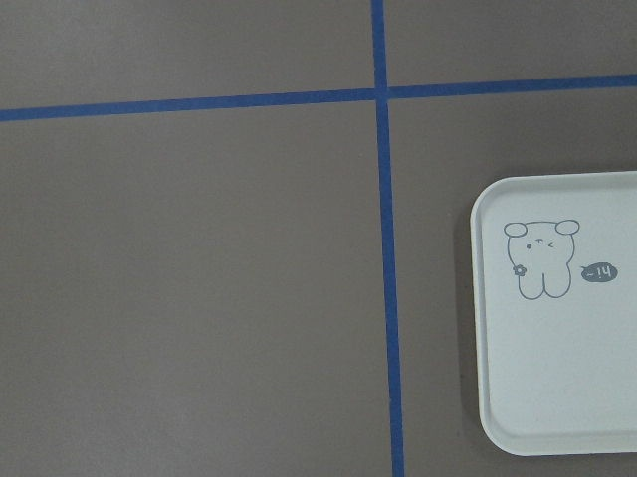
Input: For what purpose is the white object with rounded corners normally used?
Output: Holding or carrying items
Input: What's the distance from my viewpoint to the tray near (556,389), in cm? No need to be exact.
Output: 37 cm
Input: Distance, the spot at (161,321) to the tray near (556,389), in cm? No need to be exact.
Output: 32 cm
Input: Measure the straight-line distance from the spot at (425,441) to the spot at (124,309). (Unit: cm) No need to be exact.
Output: 27 cm
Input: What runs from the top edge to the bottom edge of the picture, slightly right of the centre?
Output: It is a straight blue line on the grey surface.
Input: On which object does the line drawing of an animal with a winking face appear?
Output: The drawing appears on the white tray.
